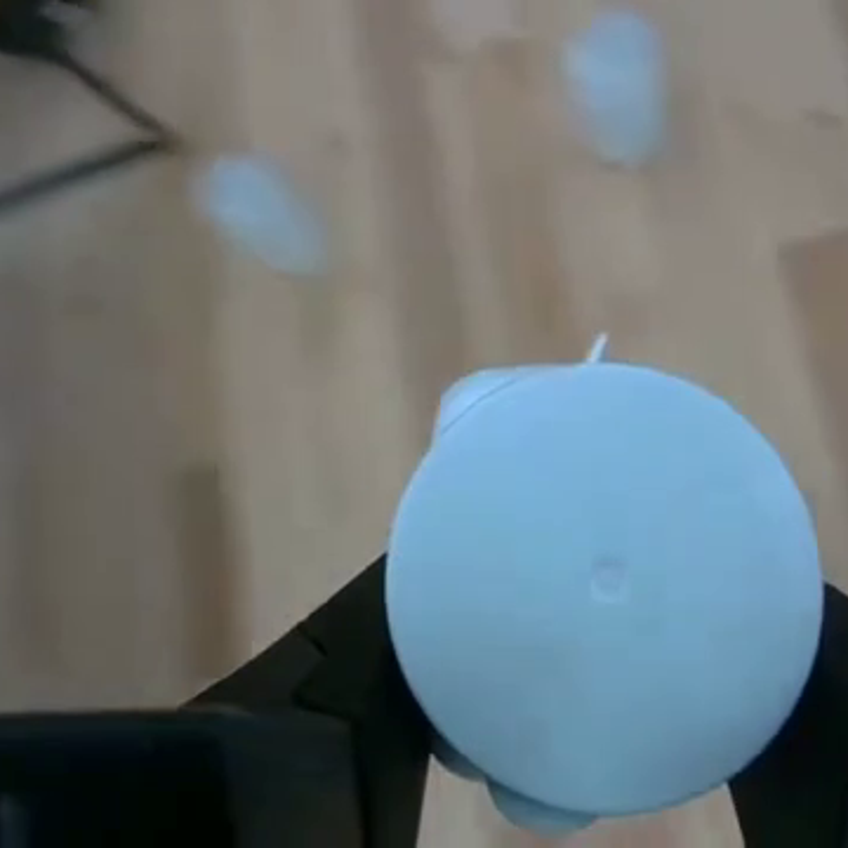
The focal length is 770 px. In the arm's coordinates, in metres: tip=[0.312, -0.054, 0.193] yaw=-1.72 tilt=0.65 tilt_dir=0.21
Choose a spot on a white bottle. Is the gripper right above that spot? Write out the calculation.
White bottle: pixel (601, 592)
Where the gripper would land: (555, 565)
Gap right in the image ≈ 0.011 m
Gap up in the image ≈ -0.006 m
Image right, in the arm's axes = (cos(yaw), sin(yaw)) = (cos(-1.72), sin(-1.72)) = (-0.149, -0.989)
Image up, in the arm's axes = (-sin(yaw), cos(yaw)) = (0.989, -0.149)
Move = gap right × image right + gap up × image up = 0.011 × (-0.149, -0.989) + (-0.006) × (0.989, -0.149) = (-0.008, -0.010) m
Goal = tip + move = (0.312, -0.054) + (-0.008, -0.010) = (0.304, -0.064) m
Length of the move = √((-0.008)² + (-0.010)²) = 0.013 m
Lined up (within 0.02 m)? 0.013 < 0.02, so yes
